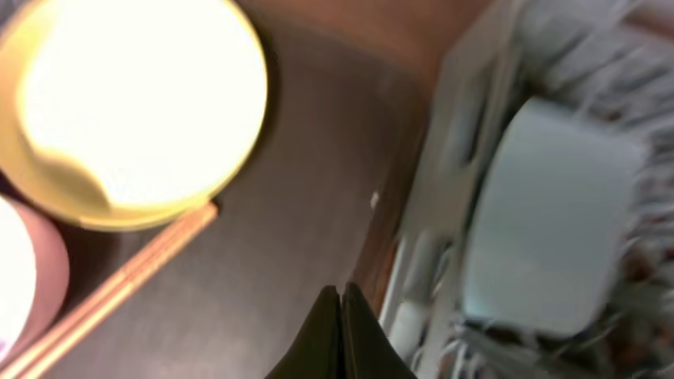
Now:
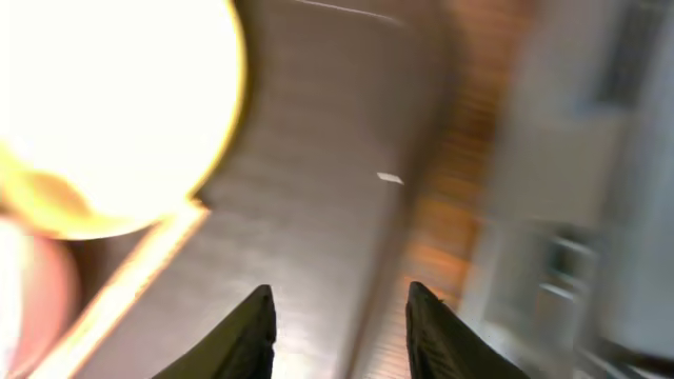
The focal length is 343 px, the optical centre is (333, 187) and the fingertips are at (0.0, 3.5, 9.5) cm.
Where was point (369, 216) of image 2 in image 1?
[355, 233]
